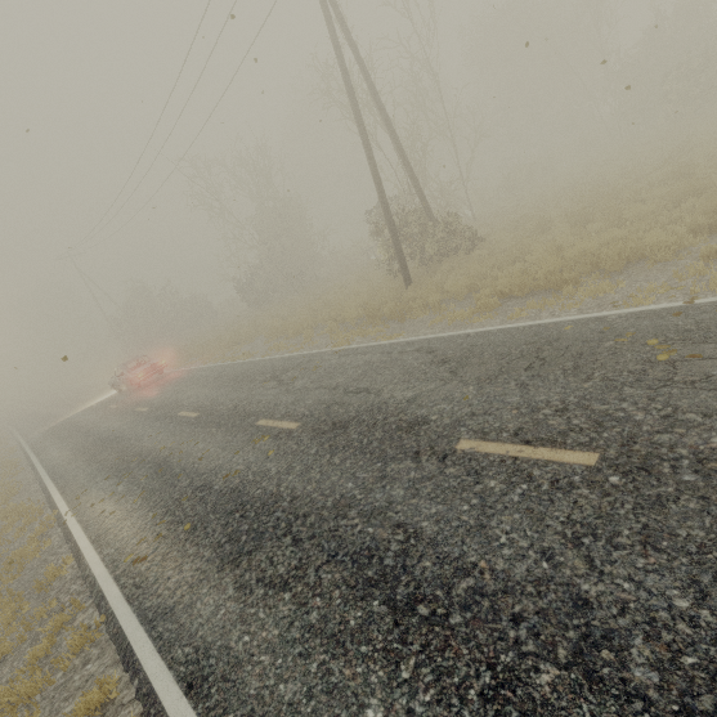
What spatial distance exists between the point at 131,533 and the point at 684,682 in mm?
7184

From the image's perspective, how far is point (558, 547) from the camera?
320cm

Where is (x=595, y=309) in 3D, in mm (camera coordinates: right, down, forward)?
(4090, -834, 7293)

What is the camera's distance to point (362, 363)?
9.36 metres

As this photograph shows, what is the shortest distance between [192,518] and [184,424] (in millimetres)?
5298

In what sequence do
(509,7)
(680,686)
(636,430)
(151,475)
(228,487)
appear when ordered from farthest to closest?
(509,7) > (151,475) > (228,487) > (636,430) > (680,686)

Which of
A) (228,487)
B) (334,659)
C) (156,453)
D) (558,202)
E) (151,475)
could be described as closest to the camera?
(334,659)

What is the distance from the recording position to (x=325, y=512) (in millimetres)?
4848

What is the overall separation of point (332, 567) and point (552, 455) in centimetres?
246

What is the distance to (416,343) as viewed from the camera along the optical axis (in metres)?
9.20

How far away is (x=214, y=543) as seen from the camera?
5.31 m

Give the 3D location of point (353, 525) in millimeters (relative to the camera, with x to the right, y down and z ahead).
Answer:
(-64, 1829, 4428)

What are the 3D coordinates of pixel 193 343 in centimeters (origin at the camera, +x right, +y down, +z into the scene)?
(-1101, -99, 2715)

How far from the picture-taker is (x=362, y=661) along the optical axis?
3.06 m

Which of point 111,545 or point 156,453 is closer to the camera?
point 111,545

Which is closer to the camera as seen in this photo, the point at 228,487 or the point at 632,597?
the point at 632,597

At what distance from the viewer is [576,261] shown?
30.1 feet

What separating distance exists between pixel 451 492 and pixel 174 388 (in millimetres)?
15017

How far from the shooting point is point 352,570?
388 cm

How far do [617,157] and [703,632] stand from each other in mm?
23621

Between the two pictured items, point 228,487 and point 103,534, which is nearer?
point 228,487

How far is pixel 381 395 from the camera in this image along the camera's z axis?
7187mm
